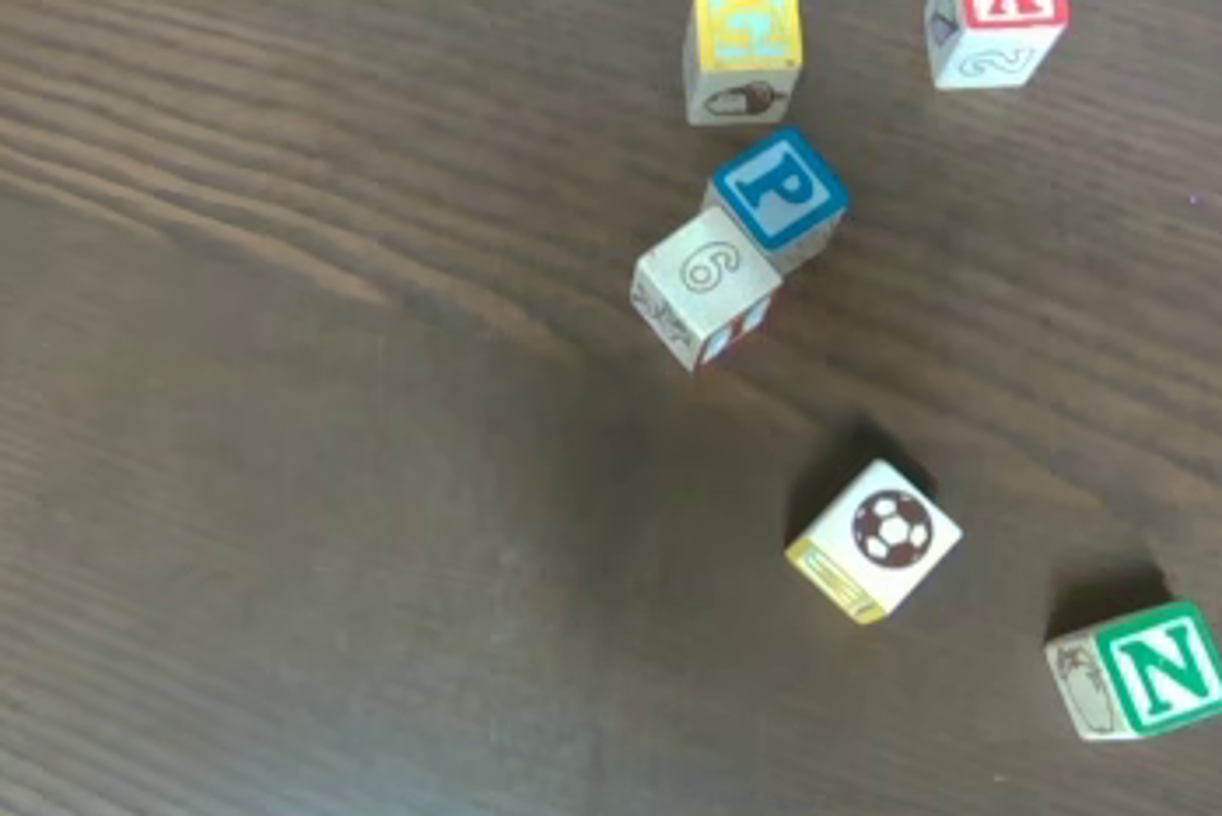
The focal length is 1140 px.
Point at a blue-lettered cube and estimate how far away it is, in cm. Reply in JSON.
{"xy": [782, 190], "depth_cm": 32.5}
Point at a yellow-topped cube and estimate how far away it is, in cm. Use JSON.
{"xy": [744, 33], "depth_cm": 33.6}
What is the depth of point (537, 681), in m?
0.329
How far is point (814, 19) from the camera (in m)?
0.370
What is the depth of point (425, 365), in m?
0.350
